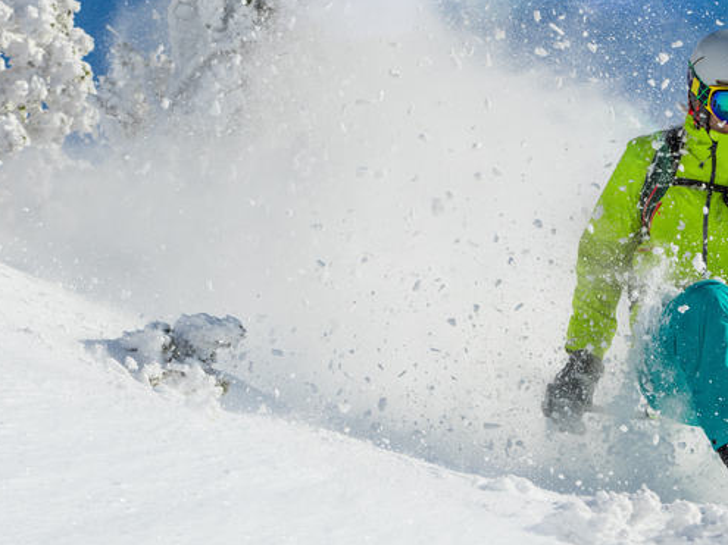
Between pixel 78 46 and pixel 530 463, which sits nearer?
pixel 530 463

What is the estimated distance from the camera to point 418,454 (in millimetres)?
3834

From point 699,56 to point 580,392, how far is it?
5.84ft

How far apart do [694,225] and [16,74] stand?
24.4 meters

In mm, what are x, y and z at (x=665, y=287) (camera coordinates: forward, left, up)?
(4032, -1423, -72)

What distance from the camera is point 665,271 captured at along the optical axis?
4.19 metres

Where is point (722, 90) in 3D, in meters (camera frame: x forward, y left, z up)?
(4.04, -1.72, 0.88)

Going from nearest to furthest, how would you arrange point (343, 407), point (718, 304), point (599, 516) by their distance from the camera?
point (599, 516), point (718, 304), point (343, 407)

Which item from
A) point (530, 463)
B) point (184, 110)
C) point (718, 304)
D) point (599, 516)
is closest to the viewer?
point (599, 516)

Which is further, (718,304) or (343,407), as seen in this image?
(343,407)

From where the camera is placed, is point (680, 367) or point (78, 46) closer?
point (680, 367)

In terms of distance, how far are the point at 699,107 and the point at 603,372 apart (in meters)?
1.43

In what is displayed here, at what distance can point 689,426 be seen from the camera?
3.88m

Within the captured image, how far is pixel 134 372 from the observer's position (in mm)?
4446

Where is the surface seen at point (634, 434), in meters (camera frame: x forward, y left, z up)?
(4.02, -1.27, -0.76)

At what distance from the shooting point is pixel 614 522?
212cm

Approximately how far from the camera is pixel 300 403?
16.7 ft

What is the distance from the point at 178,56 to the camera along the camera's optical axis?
83.4 ft

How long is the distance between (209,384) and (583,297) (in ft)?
6.45

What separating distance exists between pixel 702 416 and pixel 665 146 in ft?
5.38

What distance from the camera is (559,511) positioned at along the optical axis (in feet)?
7.37

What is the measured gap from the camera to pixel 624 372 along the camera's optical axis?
422 centimetres

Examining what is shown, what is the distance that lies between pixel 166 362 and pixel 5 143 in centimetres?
2214
